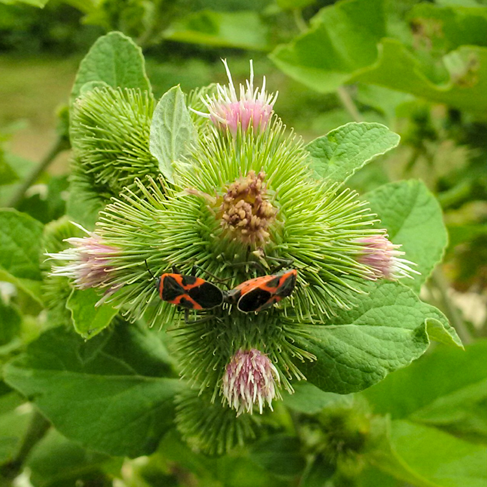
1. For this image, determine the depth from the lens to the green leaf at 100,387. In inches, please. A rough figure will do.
about 7 inches
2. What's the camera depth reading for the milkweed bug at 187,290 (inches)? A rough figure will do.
about 5 inches
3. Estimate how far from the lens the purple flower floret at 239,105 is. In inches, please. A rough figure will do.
about 6 inches
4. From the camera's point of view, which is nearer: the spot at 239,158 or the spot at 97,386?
the spot at 239,158
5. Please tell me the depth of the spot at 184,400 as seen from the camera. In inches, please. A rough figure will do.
about 7 inches
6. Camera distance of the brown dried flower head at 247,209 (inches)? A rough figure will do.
about 5 inches
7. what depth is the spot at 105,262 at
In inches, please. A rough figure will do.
about 5 inches
